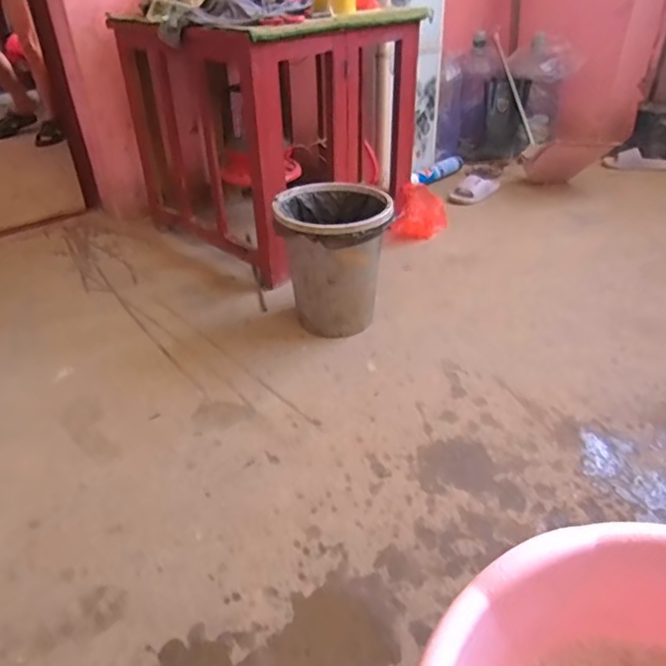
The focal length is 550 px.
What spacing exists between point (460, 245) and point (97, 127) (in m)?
1.167

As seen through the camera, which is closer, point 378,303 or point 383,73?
point 378,303

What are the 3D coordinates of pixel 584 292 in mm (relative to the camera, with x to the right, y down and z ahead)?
(643, -105, 1430)

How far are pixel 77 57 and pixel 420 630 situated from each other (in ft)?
5.504

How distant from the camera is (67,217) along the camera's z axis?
186.2cm

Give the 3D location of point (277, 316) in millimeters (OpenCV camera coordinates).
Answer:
(-139, -43, 1382)

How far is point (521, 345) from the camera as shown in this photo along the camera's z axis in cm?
126.2

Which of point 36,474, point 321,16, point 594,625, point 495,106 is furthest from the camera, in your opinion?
point 495,106

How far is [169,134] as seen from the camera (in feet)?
5.137

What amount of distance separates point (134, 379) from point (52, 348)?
0.231 metres

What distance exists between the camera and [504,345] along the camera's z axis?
127.1 cm

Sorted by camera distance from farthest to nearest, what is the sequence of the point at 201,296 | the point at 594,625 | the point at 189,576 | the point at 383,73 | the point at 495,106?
the point at 495,106, the point at 383,73, the point at 201,296, the point at 189,576, the point at 594,625

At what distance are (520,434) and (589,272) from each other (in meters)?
0.663

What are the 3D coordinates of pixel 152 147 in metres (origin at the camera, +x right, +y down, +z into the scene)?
(-0.539, -0.554, 1.625)

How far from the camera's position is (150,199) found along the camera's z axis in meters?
1.747

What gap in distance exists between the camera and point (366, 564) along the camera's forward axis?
84.6cm

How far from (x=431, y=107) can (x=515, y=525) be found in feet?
5.215

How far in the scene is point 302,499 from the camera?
93.9 centimetres

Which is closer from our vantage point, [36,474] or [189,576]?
[189,576]

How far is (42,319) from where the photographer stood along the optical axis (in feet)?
4.459

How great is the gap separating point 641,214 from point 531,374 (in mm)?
940

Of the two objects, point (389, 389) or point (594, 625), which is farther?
point (389, 389)

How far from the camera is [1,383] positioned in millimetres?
1167
